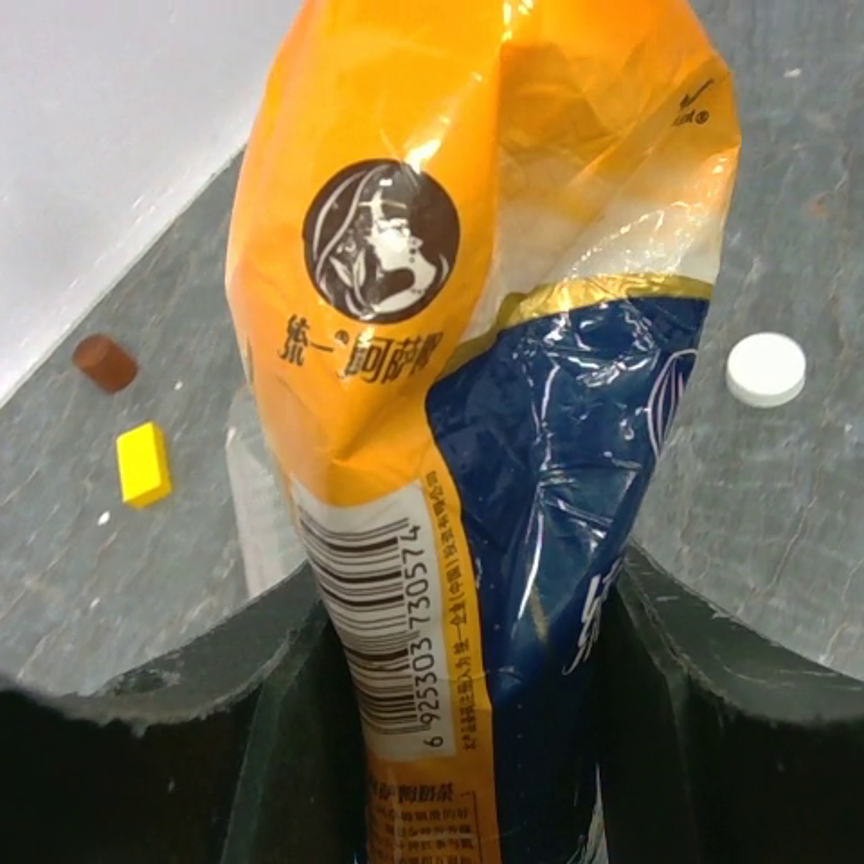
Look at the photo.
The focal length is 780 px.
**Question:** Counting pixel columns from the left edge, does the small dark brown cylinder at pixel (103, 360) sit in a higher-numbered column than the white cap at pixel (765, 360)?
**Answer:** no

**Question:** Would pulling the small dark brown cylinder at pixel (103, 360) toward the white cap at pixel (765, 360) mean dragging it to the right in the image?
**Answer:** yes

